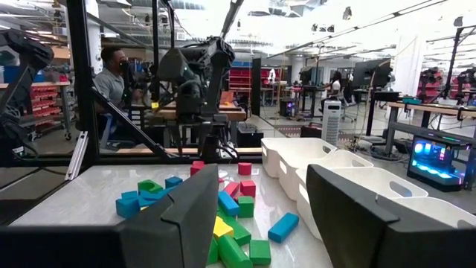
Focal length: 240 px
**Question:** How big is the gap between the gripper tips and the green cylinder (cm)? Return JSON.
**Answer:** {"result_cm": 26.1}

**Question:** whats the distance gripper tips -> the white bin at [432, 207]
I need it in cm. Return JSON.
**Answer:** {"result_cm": 40.9}

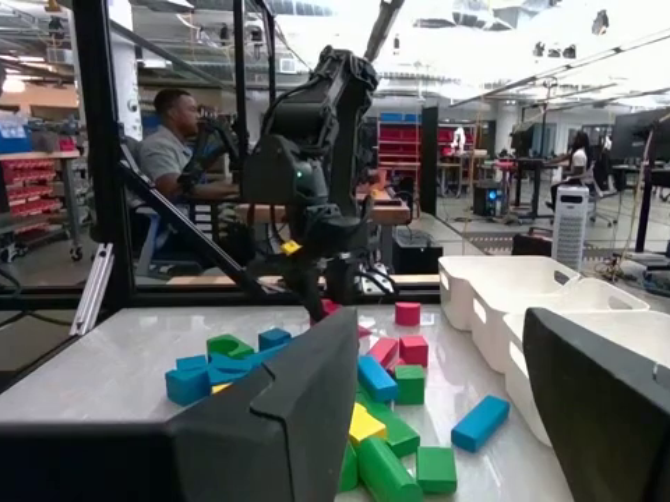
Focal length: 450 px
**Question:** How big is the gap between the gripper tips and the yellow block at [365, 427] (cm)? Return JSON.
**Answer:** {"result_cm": 30.0}

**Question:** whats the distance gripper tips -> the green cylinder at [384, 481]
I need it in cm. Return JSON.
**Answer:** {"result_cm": 26.2}

